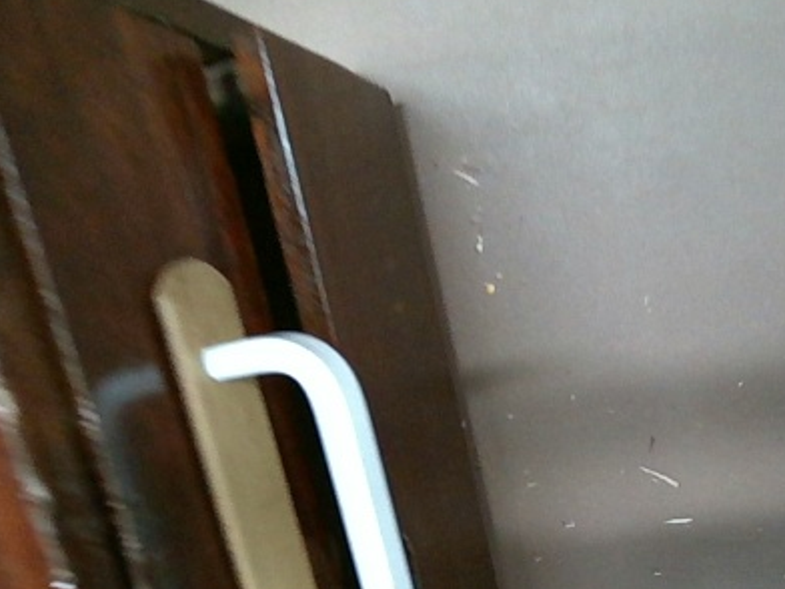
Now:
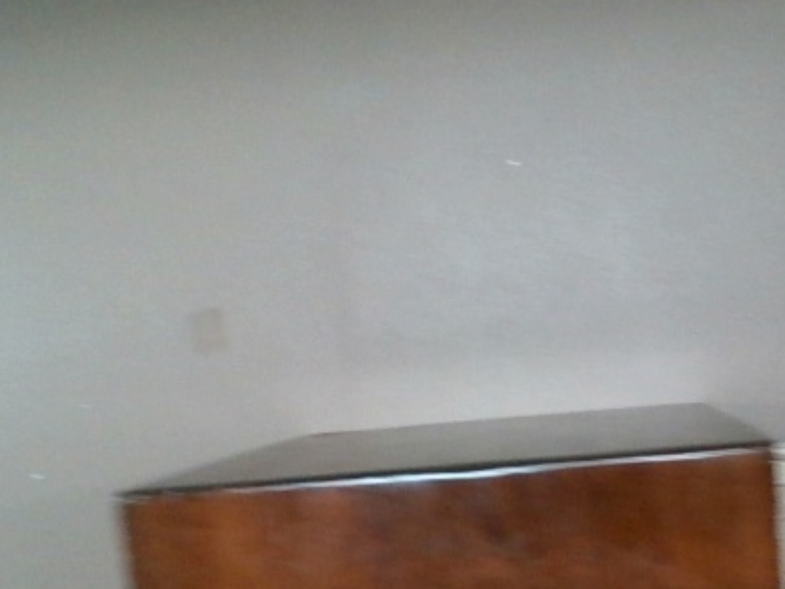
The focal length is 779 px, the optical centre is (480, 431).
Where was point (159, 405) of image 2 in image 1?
out of view
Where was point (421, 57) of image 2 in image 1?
out of view
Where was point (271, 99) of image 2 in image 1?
out of view
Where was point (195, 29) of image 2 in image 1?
out of view
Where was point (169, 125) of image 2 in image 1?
out of view
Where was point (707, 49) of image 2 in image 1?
out of view
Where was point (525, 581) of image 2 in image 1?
out of view
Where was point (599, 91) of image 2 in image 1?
out of view
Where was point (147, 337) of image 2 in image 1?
out of view
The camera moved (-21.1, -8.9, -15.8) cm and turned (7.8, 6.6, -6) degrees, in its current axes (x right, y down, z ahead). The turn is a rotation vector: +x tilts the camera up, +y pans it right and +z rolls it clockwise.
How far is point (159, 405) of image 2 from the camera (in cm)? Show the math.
Same point in image 1: out of view, so can't triangulate
Depth ≈ 53.2 cm
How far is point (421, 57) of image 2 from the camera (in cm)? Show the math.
Same point in image 1: out of view, so can't triangulate
Depth ≈ 48.4 cm
